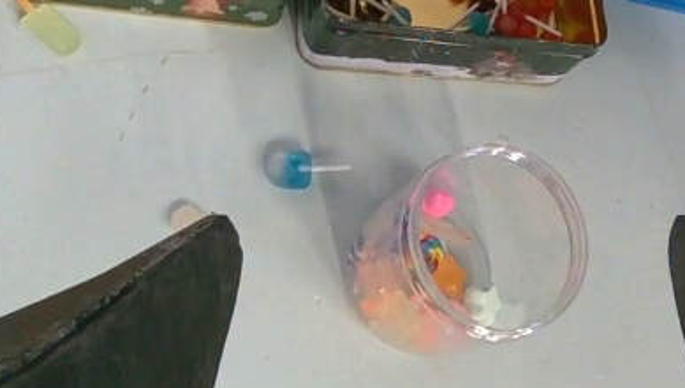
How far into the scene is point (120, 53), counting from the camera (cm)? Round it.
40 cm

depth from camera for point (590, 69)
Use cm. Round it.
48 cm

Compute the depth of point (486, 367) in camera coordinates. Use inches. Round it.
16 in

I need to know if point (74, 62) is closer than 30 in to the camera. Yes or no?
yes

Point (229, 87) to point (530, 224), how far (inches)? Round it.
7 in

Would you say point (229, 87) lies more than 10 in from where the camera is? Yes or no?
yes

